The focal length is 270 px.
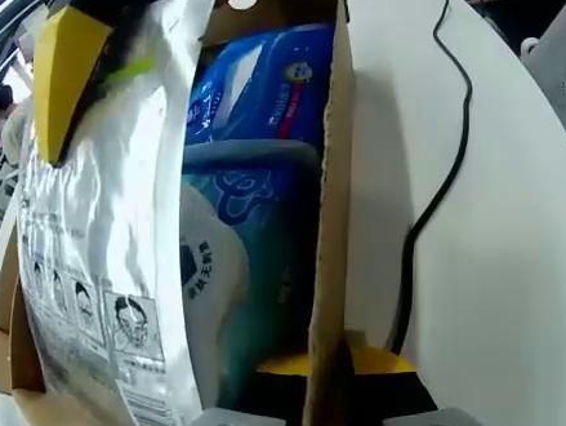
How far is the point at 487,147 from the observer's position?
5.44 inches

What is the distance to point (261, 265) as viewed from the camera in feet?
0.312

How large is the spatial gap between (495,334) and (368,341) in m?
0.065

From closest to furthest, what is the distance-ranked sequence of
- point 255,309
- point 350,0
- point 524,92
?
point 255,309 → point 524,92 → point 350,0

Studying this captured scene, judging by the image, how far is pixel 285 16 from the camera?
0.172 m

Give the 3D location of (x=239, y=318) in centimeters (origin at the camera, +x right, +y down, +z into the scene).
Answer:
(-1.5, 3.4, 8.4)

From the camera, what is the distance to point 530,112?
5.46 inches

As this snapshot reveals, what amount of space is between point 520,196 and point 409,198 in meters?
0.073

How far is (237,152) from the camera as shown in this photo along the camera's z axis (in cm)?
11.6

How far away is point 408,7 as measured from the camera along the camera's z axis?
0.267m

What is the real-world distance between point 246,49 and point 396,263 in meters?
0.169

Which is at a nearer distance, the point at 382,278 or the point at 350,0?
the point at 382,278

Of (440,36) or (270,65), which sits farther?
(440,36)

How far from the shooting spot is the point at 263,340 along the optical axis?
3.46 inches

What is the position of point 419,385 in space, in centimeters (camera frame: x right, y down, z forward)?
(4.0, 5.3, 6.4)

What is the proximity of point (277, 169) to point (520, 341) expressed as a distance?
0.144 meters

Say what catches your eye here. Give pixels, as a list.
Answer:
- silver pouch (94, 261)
- open shoe box (331, 171)
- black cable (444, 190)

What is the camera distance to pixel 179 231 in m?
0.094
